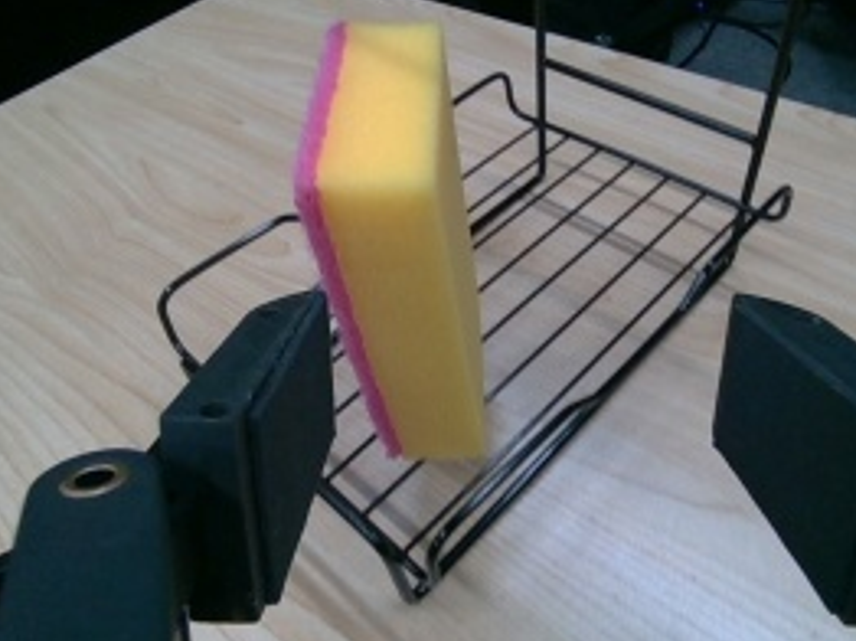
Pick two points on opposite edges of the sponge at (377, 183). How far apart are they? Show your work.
True size: about 12.0 cm
Opposite edges: (356, 25), (415, 456)
Apparent size = sqrt((415 - 356)^2 + (456 - 25)^2) = 435 px
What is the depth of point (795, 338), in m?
0.09
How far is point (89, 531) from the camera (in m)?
0.06
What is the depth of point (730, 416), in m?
0.10
